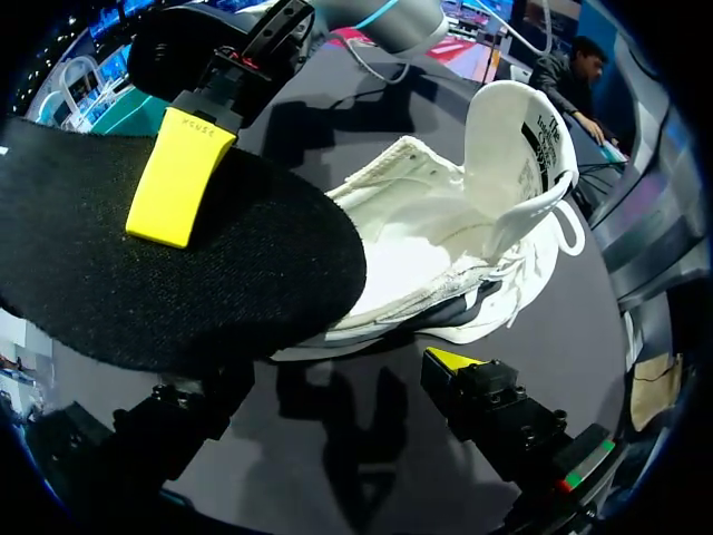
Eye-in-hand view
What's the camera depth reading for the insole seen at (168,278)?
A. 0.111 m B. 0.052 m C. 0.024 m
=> B
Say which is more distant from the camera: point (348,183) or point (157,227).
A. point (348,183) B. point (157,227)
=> A
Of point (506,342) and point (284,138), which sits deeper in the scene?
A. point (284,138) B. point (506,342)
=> A
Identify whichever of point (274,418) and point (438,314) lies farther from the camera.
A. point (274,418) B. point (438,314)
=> A
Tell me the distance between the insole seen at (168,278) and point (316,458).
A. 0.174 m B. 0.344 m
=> A
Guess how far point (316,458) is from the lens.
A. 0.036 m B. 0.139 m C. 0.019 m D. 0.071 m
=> B
